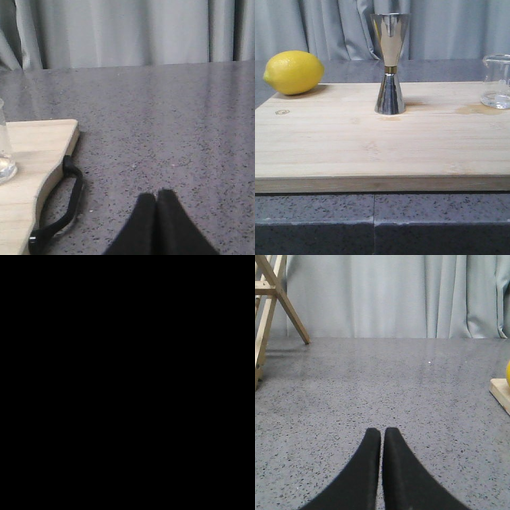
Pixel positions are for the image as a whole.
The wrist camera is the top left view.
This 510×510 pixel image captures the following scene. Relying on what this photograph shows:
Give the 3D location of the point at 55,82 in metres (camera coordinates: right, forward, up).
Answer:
(-0.128, 0.609, 0.082)

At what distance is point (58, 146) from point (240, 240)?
189mm

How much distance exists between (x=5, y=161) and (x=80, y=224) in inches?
3.31

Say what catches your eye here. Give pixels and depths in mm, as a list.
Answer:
- black strap handle [76, 196]: 264 mm

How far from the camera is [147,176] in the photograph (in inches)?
11.89

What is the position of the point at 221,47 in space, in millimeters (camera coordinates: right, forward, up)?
(194, 674, 168)

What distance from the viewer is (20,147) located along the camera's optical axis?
334 mm

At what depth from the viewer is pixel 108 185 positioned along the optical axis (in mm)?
295

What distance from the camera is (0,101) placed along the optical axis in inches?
11.07

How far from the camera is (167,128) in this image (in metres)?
0.395

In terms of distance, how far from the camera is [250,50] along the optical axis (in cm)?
68.3

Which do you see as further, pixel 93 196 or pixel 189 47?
pixel 189 47

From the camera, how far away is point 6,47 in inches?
26.80

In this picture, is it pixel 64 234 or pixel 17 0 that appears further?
pixel 17 0

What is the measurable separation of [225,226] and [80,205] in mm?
115

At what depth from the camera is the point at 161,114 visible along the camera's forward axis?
0.437 metres

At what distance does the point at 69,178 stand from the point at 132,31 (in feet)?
1.437

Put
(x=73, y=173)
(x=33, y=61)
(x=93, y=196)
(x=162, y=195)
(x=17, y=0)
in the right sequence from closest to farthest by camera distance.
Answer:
(x=162, y=195) < (x=93, y=196) < (x=73, y=173) < (x=17, y=0) < (x=33, y=61)
